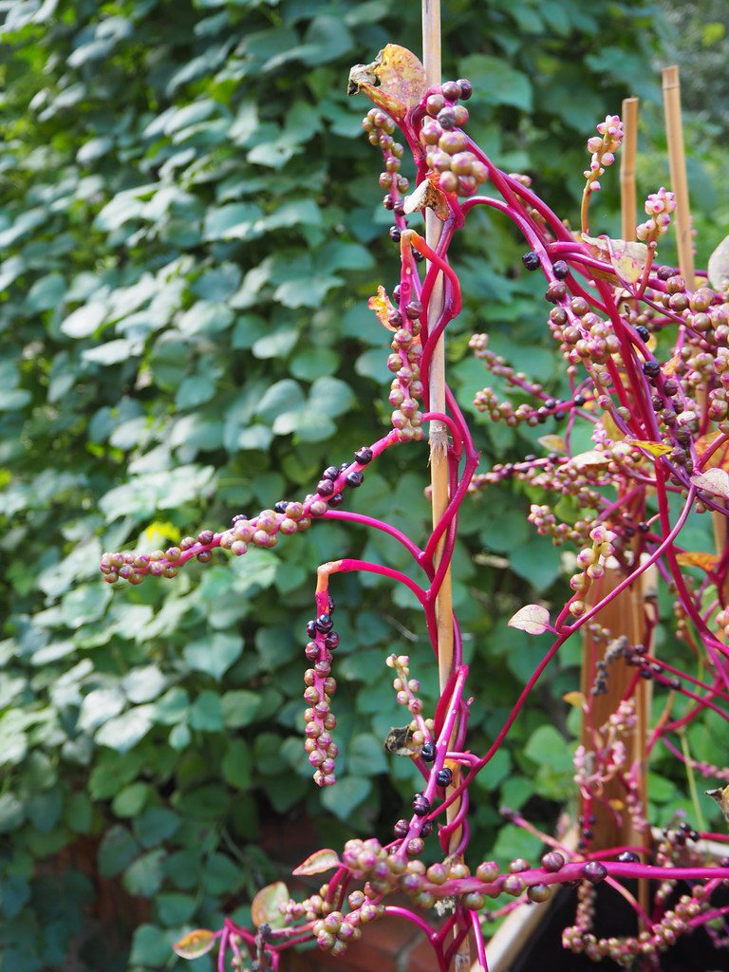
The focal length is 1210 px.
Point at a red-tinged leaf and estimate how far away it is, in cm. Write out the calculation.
Position in the image: (391, 81)
Opposite edges: (349, 74), (426, 86)
Apparent size = sqrt((426 - 349)^2 + (86 - 74)^2) = 78 px
Physical size: about 3.4 cm
Depth = focal length * physical size / apparent size = 1210 * 3.4 / 78 = 52.7 cm
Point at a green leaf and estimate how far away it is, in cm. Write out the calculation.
Position in the image: (214, 653)
Opposite edges: (186, 661), (242, 644)
Apparent size = sqrt((242 - 186)^2 + (661 - 644)^2) = 59 px
Physical size: about 6.0 cm
Depth = focal length * physical size / apparent size = 1210 * 6.0 / 59 = 123.1 cm
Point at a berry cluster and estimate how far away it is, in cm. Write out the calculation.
Position in the image: (451, 140)
Opposite edges: (441, 84), (459, 196)
Apparent size = sqrt((459 - 441)^2 + (196 - 84)^2) = 113 px
Physical size: about 4.2 cm
Depth = focal length * physical size / apparent size = 1210 * 4.2 / 113 = 45.0 cm
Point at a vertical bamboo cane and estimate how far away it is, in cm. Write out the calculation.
Position in the image: (442, 436)
Opposite edges: (429, 0), (456, 966)
Apparent size = sqrt((456 - 429)^2 + (966 - 0)^2) = 966 px
Physical size: about 46.0 cm
Depth = focal length * physical size / apparent size = 1210 * 46.0 / 966 = 57.6 cm
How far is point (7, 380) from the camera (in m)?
1.695
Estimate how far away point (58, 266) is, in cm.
169.2
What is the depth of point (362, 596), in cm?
141.8
